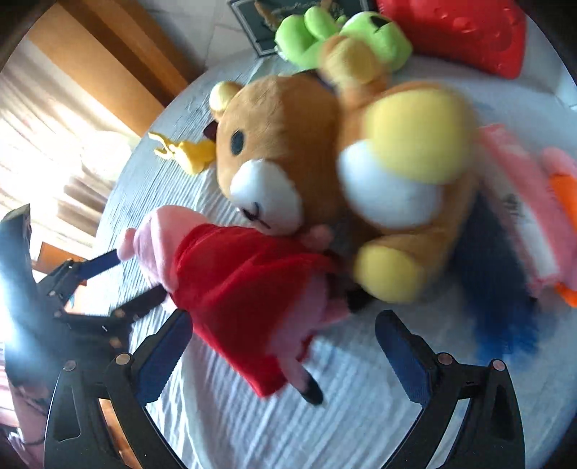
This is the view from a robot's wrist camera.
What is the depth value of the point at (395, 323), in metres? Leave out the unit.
0.089

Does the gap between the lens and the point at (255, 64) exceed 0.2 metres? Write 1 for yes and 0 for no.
1

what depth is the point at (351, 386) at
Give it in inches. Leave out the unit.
5.0

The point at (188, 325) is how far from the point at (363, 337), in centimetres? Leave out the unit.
11.2

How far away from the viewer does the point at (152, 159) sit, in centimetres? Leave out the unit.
37.2

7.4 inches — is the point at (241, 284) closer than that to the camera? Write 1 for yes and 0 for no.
1

